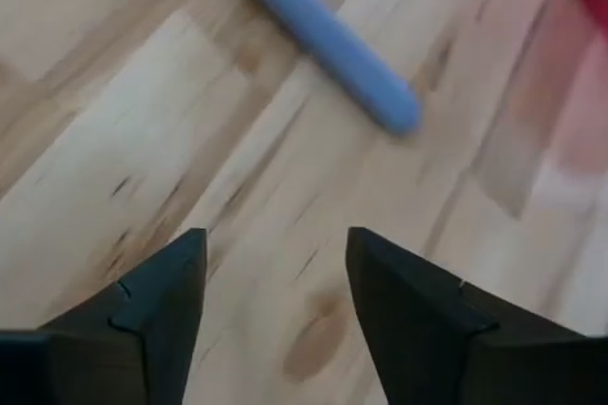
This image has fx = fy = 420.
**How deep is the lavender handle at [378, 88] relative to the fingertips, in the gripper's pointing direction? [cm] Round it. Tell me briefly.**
7 centimetres forward.

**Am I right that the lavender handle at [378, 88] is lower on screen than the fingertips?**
No.

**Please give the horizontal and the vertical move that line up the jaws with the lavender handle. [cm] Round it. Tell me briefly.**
It needs 4 centimetres to the right and 3 centimetres up.

